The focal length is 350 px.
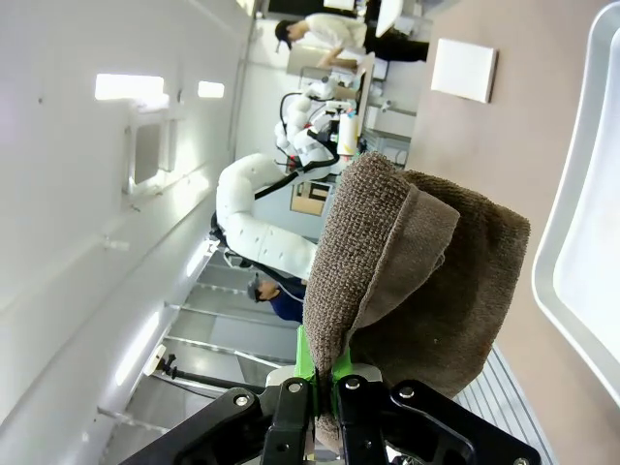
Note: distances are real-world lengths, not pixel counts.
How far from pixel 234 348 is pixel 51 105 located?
3.095 metres

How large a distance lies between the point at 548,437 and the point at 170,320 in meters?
3.955

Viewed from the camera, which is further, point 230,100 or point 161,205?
point 230,100

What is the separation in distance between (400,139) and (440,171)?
195.0 centimetres

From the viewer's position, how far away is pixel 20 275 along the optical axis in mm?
1483

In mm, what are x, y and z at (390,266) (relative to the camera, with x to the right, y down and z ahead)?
(27, 9, 114)

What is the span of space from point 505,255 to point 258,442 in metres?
0.119

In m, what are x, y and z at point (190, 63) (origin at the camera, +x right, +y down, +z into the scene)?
(-1.232, -1.817, 3.206)

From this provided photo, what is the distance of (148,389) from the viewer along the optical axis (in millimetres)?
3044

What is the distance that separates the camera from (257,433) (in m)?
0.097

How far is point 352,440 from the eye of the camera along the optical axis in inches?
3.13

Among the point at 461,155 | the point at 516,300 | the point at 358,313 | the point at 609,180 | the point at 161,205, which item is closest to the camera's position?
the point at 358,313

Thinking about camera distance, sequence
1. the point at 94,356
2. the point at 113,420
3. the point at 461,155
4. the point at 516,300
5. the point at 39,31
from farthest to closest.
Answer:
the point at 113,420, the point at 94,356, the point at 39,31, the point at 461,155, the point at 516,300

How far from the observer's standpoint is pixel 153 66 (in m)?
2.536

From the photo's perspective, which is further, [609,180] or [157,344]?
[157,344]

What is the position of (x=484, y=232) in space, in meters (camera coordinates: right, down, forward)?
(0.071, -0.003, 0.132)

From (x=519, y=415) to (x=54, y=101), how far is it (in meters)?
2.307

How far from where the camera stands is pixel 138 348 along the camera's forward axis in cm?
302.1

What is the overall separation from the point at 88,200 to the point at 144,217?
2.879ft

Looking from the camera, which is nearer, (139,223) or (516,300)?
(516,300)

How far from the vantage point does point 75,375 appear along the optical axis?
79.22 inches

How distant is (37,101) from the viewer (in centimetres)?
138.2

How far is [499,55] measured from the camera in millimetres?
518
